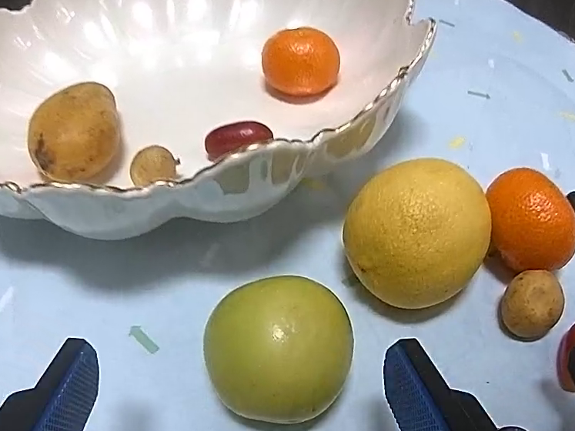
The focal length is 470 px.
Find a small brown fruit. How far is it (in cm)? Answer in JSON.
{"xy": [154, 166], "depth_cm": 20.6}
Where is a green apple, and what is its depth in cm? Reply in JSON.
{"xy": [279, 349], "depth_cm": 12.8}
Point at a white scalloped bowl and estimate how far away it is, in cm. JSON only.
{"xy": [323, 153], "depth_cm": 16.7}
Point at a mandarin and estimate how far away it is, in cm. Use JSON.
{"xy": [300, 59], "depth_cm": 24.7}
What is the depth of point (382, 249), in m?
0.153
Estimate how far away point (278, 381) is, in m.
0.126
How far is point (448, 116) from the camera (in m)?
0.258
